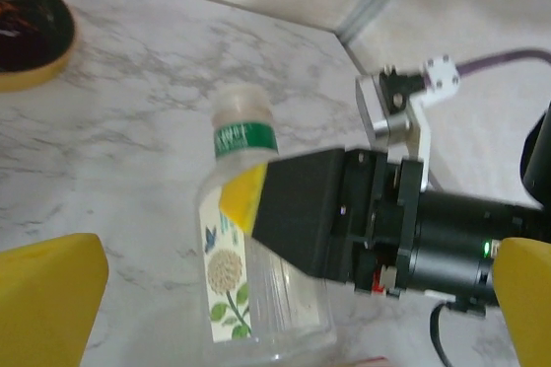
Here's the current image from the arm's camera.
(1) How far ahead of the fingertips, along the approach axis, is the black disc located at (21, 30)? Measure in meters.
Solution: Roughly 0.255 m.
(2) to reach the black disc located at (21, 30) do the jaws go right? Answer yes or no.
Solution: No
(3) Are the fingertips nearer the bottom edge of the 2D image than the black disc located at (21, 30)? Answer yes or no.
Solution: Yes.
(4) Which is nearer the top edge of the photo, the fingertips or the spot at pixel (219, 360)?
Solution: The fingertips.
